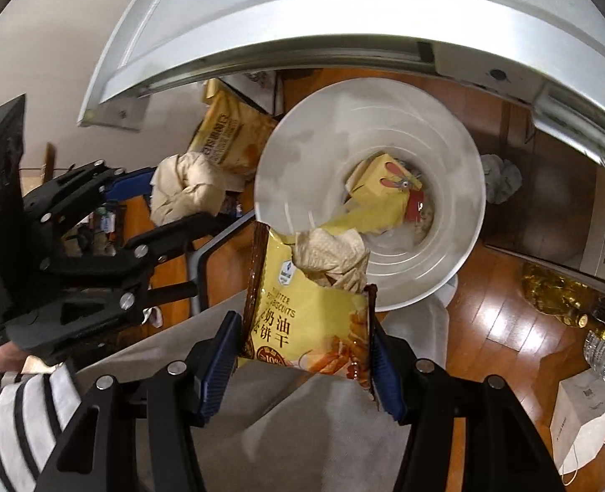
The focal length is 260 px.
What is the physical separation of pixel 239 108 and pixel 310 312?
0.73m

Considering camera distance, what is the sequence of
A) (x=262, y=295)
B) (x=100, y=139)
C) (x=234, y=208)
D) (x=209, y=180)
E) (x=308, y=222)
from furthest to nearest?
(x=234, y=208), (x=100, y=139), (x=308, y=222), (x=209, y=180), (x=262, y=295)

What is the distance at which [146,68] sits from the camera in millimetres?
78

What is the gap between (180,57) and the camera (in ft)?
0.21

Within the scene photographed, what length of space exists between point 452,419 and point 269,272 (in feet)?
0.29

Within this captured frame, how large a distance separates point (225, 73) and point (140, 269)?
97mm

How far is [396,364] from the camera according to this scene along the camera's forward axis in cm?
7.5

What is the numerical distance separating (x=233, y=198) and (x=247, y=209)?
68mm

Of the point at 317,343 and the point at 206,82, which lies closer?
the point at 317,343

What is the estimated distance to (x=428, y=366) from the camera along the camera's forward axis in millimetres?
72

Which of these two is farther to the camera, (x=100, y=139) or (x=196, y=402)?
(x=100, y=139)

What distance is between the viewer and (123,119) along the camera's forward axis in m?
0.14

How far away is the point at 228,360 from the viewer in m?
0.09

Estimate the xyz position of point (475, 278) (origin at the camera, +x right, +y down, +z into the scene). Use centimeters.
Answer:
(48.7, 8.7, 60.3)

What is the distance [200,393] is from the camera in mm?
64

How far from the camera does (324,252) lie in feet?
0.32

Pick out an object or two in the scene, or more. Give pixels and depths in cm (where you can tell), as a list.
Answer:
- yellow box (381, 173): 38.6 cm
- white paper bag (586, 418)
- yellow biscuit bag (310, 321): 8.5 cm

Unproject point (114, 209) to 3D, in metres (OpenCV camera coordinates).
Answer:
(-1.278, -0.260, 1.398)
